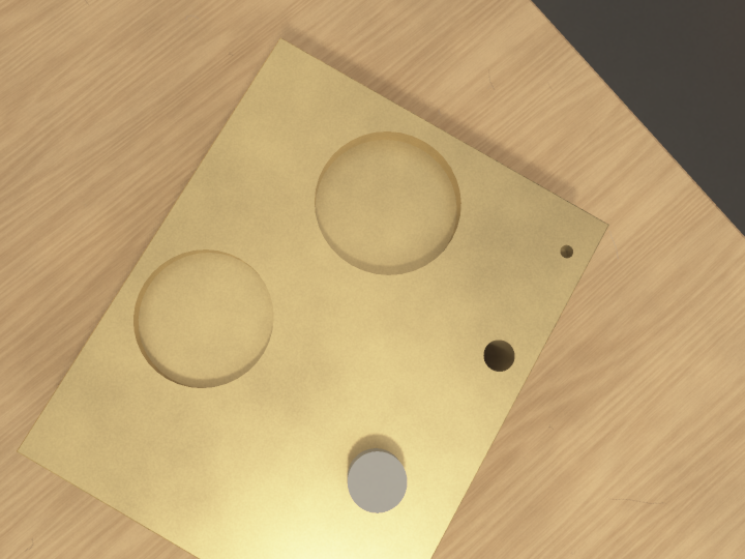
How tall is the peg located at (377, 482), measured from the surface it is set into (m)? Approximately 0.01 meters
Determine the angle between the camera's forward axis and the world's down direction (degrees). Approximately 8°
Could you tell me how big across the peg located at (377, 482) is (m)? Approximately 0.02 meters
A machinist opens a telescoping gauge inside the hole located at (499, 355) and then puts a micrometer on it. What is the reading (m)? Approximately 0.01 meters
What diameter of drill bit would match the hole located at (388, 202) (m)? Approximately 0.05 meters
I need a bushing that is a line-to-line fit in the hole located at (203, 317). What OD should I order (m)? Approximately 0.05 meters
